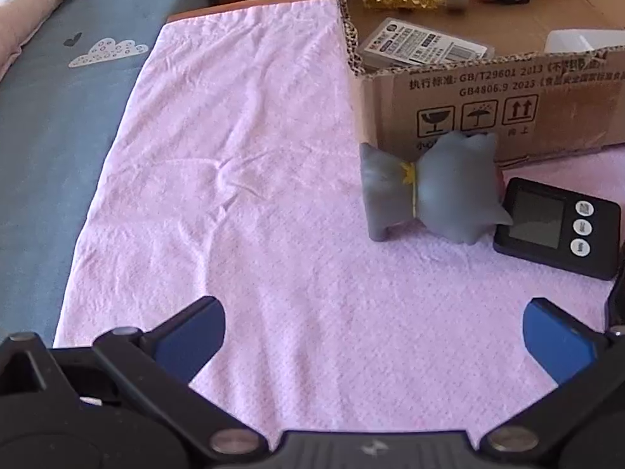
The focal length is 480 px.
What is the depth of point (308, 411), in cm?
18.9
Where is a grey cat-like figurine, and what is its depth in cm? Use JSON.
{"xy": [451, 188], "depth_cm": 22.4}
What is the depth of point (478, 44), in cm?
32.5
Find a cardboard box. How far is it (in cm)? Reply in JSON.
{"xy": [546, 105], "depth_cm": 24.9}
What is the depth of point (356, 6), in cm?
40.8
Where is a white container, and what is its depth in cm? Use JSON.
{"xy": [561, 39], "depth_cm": 28.1}
